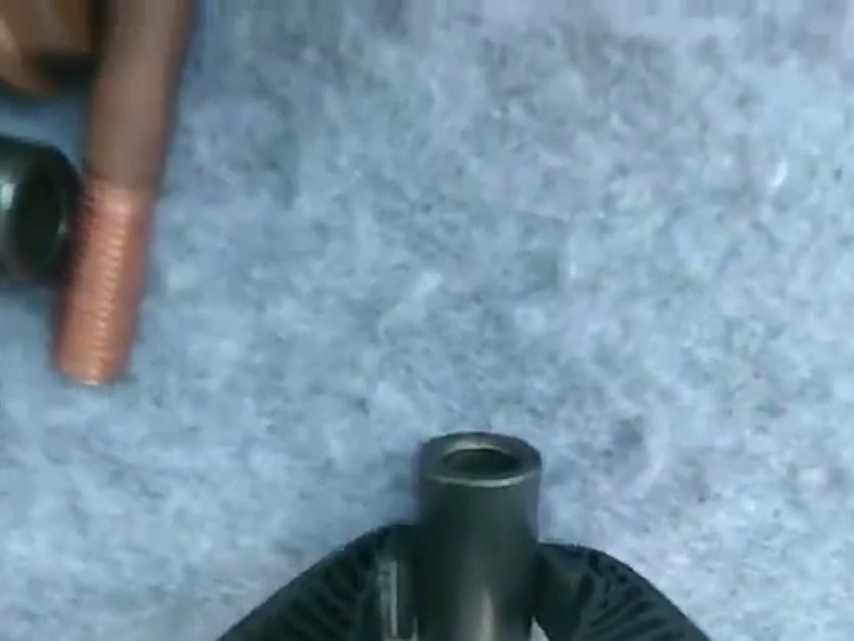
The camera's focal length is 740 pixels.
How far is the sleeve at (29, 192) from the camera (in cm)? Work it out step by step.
Physical span ≈ 1.9 cm
Edges: (29, 140), (29, 281)
Span in pixels = 281 - 140 = 141 px
Depth = focal length × physical span / span in pixels = 740 × 1.9 / 141 = 10.0 cm
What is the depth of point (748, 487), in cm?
12.8
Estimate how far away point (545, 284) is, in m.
0.116
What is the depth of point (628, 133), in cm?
11.0
